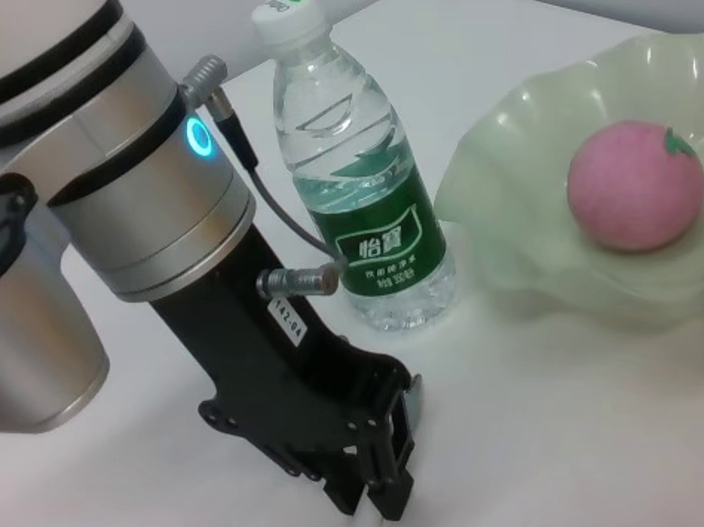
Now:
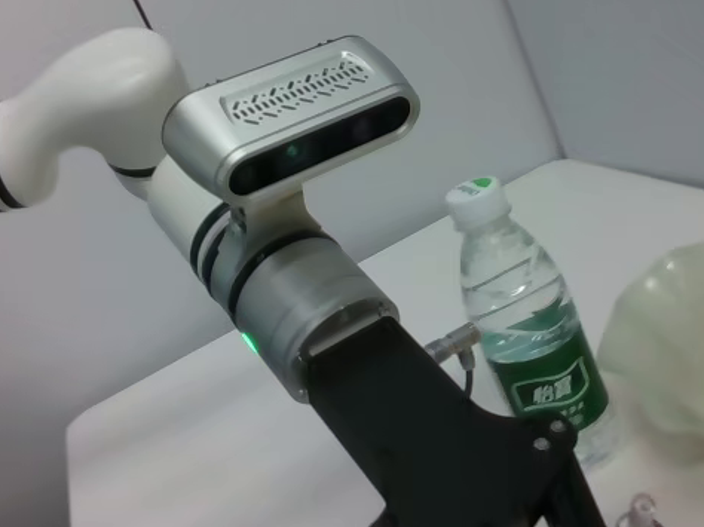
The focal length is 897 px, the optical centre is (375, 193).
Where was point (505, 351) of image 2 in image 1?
[330, 201]
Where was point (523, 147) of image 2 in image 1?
out of view
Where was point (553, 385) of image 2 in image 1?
[380, 237]
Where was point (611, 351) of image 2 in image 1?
[449, 196]
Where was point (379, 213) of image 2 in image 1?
[224, 37]
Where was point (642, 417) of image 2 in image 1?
[484, 267]
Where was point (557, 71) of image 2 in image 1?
out of view
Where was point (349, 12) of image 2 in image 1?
out of view
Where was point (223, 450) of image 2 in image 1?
hidden
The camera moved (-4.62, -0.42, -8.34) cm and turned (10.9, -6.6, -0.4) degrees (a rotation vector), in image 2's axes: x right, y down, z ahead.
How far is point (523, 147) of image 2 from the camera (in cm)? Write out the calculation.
Match in image 1: out of view, so can't triangulate
Depth by eye ≈ 99.1 cm
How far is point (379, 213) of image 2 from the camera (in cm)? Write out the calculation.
Match in image 1: (224, 37)
Lens distortion: small
With the camera's turn undone = (224, 37) rotated by (-10.9, 6.6, 0.4) degrees = (331, 210)
Parallax in x = 331 - 379 = -48 px
Pixels from centre = 331 - 375 = -44 px
Depth = (focal length * move right - pixels from centre * move ahead) / parallax = (897 * (-4.62) - (-44) * (-8.34)) / (-48) = (-4144.14 - 366.96) / (-48) = -4511.1 / (-48) = 94.0 cm
